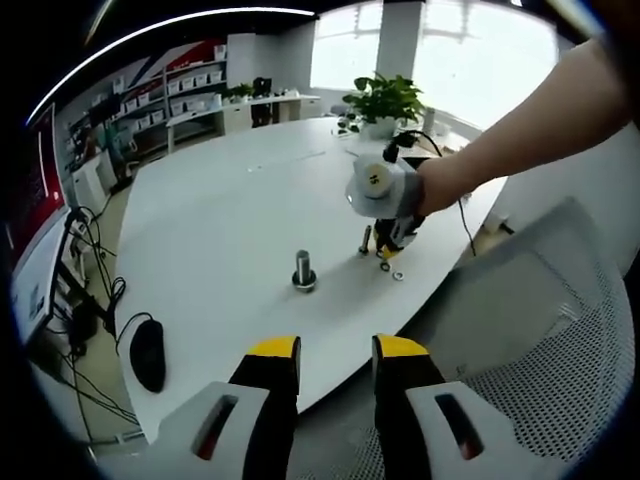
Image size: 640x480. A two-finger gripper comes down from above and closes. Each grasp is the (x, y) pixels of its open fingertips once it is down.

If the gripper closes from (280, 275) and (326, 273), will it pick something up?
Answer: Yes

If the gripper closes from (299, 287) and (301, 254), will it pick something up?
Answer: Yes

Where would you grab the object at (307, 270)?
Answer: [[283, 264], [324, 278]]

